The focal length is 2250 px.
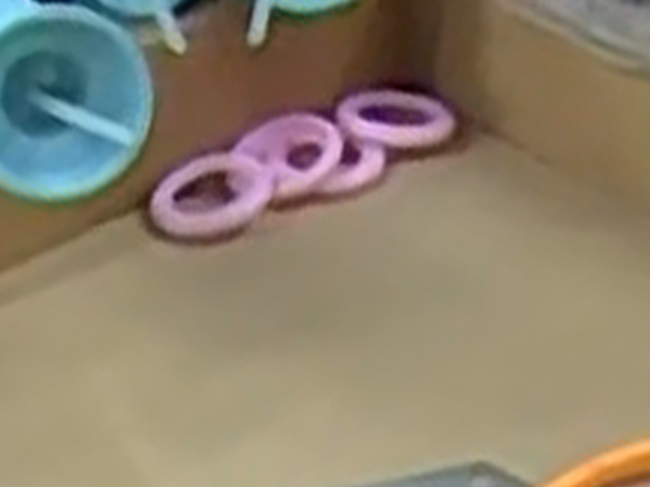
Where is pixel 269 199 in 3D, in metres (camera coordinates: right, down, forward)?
(-0.017, -0.013, 0.680)

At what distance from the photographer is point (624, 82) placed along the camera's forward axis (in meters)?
0.665

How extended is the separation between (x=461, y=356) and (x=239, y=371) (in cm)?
6.6

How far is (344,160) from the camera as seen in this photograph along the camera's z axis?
69.3 cm

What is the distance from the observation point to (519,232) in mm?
672

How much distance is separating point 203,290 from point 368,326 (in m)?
0.049

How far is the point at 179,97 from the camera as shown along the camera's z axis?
676 millimetres

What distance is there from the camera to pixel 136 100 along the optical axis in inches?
22.70

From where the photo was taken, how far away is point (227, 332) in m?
0.631

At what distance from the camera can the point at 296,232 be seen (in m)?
0.668

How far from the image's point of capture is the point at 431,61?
27.51 inches

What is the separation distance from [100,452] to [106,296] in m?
0.062

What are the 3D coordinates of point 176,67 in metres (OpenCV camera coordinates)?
(-0.044, -0.052, 0.662)

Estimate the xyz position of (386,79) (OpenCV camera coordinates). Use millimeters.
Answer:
(19, -51, 706)

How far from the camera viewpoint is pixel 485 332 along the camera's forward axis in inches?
25.52
